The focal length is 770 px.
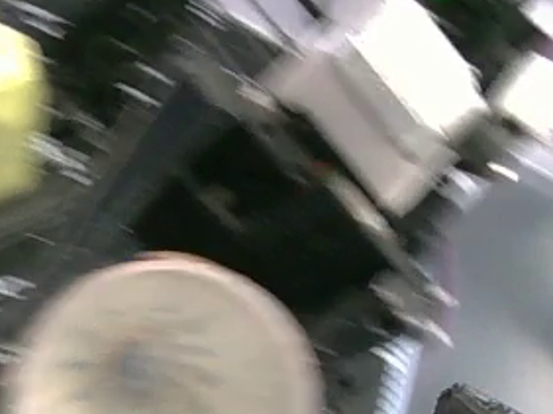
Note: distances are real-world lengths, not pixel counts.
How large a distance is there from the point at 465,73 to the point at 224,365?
0.104 m

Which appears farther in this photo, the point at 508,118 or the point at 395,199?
the point at 395,199

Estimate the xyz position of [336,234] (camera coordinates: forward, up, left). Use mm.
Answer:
(261, -10, -20)

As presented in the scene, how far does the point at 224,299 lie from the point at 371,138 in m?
0.100

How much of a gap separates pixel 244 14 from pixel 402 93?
0.642 metres

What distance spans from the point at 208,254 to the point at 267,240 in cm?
3.0

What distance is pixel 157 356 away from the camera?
6.85 inches

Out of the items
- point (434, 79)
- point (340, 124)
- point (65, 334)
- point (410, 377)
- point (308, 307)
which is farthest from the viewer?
point (410, 377)

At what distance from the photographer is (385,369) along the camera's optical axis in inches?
24.38

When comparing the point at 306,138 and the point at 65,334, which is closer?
the point at 65,334

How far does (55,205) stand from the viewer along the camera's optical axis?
0.588 meters

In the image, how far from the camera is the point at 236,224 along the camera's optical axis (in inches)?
11.22

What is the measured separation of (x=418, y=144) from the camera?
0.214 m

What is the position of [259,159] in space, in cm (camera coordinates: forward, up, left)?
(27.2, 1.6, 0.6)

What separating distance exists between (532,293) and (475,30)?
510 millimetres

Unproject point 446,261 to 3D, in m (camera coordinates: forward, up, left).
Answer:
(0.721, -0.052, -0.157)

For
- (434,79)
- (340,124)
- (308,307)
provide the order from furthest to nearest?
1. (308,307)
2. (340,124)
3. (434,79)

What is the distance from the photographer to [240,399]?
17.1cm

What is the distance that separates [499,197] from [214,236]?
0.571m

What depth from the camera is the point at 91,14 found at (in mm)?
563

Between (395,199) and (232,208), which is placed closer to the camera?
(395,199)

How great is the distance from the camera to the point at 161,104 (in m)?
0.247

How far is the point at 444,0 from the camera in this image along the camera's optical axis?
0.923 ft
